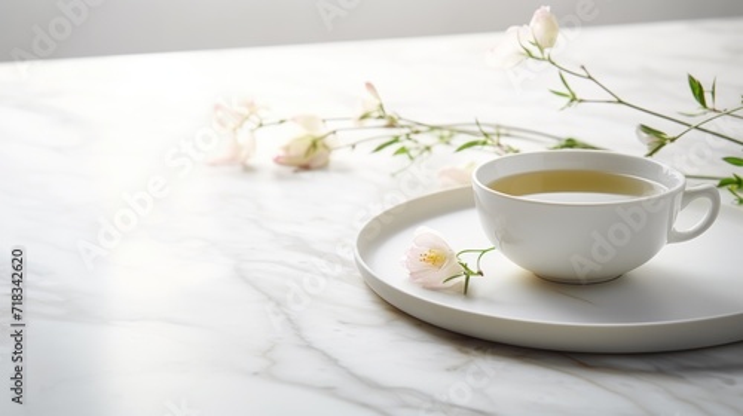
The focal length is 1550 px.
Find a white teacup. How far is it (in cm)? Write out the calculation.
Pixel: (583, 213)
Endpoints: (479, 210), (716, 213)
Span in the image = sqrt((716 - 479)^2 + (213 - 210)^2) = 237 px
Real span ≈ 11.3 cm
Depth = focal length * real span / span in the image = 1550 * 11.3 / 237 = 73.9 cm
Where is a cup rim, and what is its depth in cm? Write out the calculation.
Pixel: (581, 204)
Endpoints: (471, 176), (685, 180)
Span in the image = sqrt((685 - 471)^2 + (180 - 176)^2) = 214 px
Real span ≈ 10.2 cm
Depth = focal length * real span / span in the image = 1550 * 10.2 / 214 = 73.9 cm
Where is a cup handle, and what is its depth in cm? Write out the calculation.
Pixel: (708, 216)
Endpoints: (681, 241), (712, 186)
Span in the image = sqrt((712 - 681)^2 + (241 - 186)^2) = 63 px
Real span ≈ 3.1 cm
Depth = focal length * real span / span in the image = 1550 * 3.1 / 63 = 76.3 cm
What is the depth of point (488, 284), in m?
0.760
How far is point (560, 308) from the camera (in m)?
0.730
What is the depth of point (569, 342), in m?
0.695
